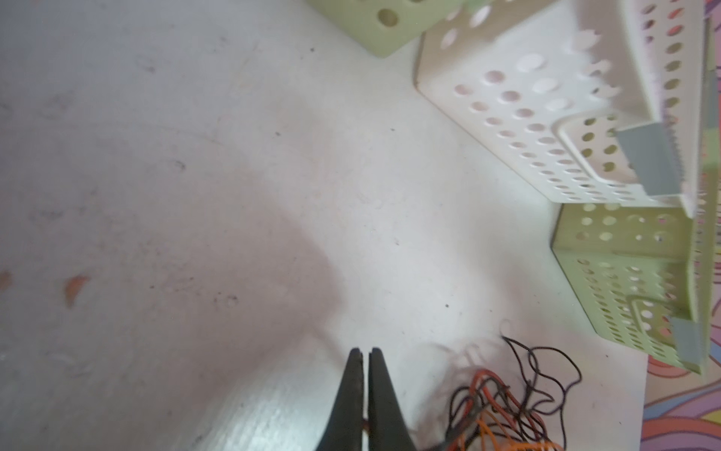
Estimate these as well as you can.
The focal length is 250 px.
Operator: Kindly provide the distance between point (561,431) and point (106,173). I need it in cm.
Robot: Best guess: 39.6 centimetres.
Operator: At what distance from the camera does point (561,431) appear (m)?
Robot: Around 0.257 metres.
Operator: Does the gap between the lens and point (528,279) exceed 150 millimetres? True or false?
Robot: true
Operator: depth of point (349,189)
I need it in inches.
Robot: About 4.6 inches.
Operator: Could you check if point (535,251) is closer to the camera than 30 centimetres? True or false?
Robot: true
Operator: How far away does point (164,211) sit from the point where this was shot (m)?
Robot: The camera is 0.079 metres from point (164,211).
